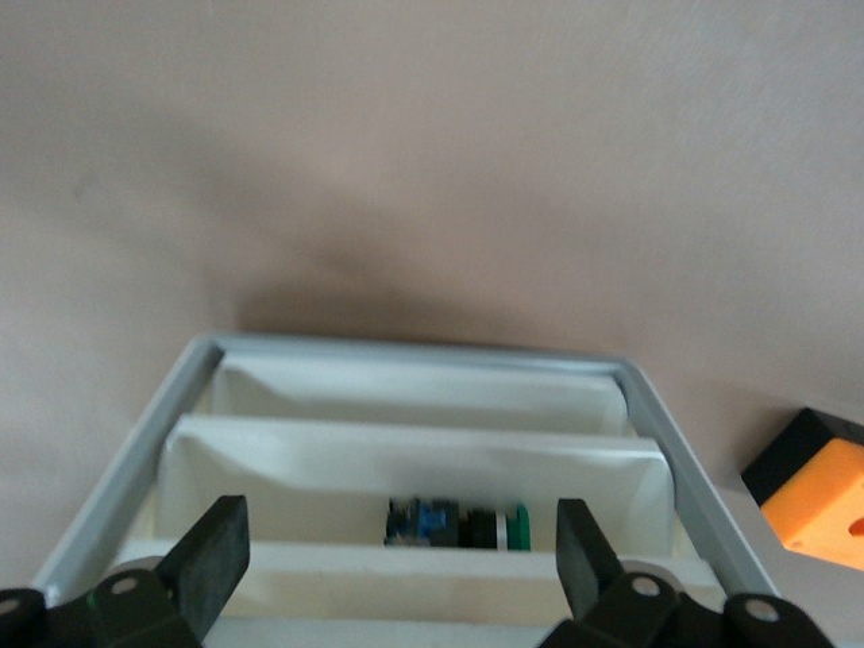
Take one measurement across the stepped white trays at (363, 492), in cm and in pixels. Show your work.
Physical size: about 28.1 cm
Edges: (96, 492), (712, 492)
Apparent size = 712 - 96 = 616 px
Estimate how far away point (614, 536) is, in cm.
30.3
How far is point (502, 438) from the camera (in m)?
0.272
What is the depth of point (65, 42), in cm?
25.5
